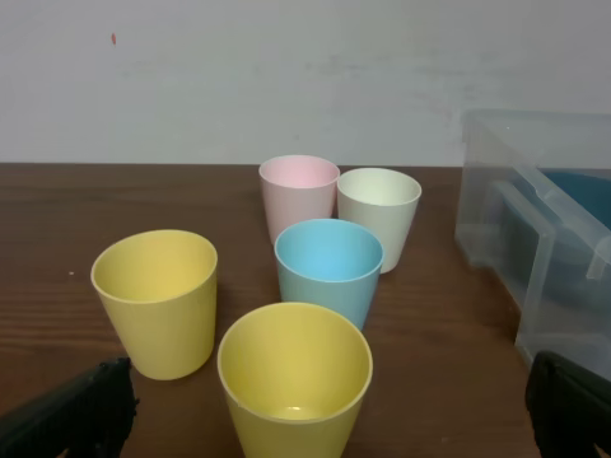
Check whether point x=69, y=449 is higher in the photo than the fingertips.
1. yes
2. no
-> 2
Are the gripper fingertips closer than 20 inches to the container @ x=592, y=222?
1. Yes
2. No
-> 1
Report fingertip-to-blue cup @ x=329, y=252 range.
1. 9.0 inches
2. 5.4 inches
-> 1
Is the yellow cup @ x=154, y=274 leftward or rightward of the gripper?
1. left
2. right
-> 1
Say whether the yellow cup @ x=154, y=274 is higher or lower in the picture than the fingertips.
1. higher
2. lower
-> 1
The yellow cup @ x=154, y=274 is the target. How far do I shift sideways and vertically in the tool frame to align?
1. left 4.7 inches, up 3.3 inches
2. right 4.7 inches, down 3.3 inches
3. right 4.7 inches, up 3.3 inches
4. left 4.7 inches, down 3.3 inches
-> 4
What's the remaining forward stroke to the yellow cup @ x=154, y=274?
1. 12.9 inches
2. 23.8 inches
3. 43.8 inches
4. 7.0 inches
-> 4
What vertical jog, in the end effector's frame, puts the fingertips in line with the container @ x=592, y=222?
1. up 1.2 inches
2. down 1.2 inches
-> 2
